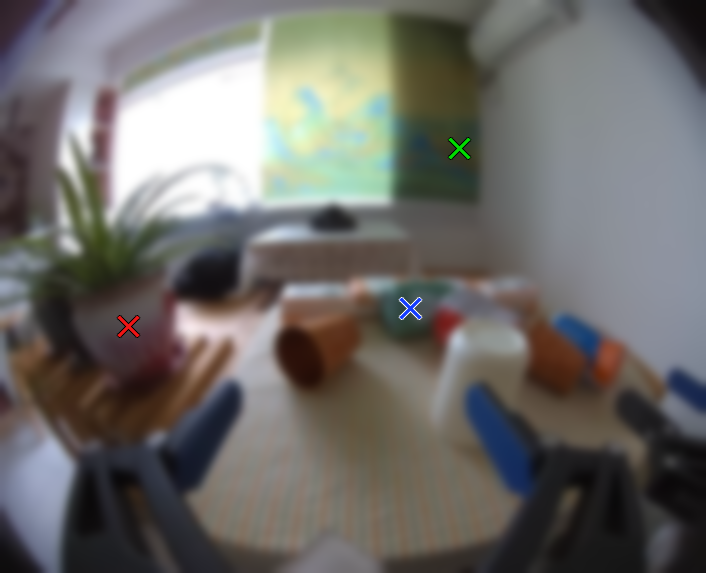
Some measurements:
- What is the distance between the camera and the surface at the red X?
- 22.5 cm
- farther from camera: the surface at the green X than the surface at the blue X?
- yes
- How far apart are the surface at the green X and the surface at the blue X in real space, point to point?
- 168.1 cm
